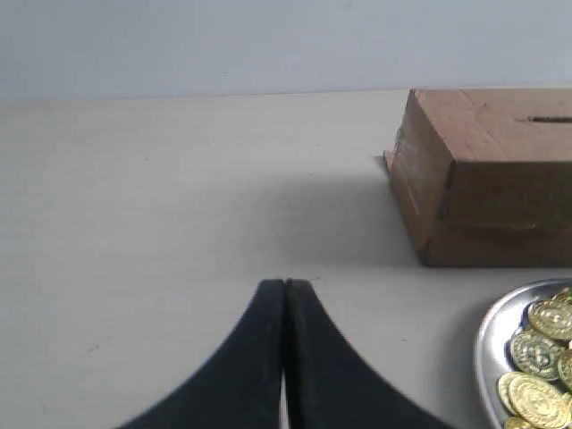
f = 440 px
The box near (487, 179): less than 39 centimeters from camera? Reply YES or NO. YES.
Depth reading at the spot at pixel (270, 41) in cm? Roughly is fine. 63 centimeters.
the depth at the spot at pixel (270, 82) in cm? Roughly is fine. 67 centimeters.
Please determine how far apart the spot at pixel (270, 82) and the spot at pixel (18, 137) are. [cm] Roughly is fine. 35 centimeters.
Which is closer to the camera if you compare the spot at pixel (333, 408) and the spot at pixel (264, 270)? The spot at pixel (333, 408).
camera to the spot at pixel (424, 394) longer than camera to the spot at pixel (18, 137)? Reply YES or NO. NO.
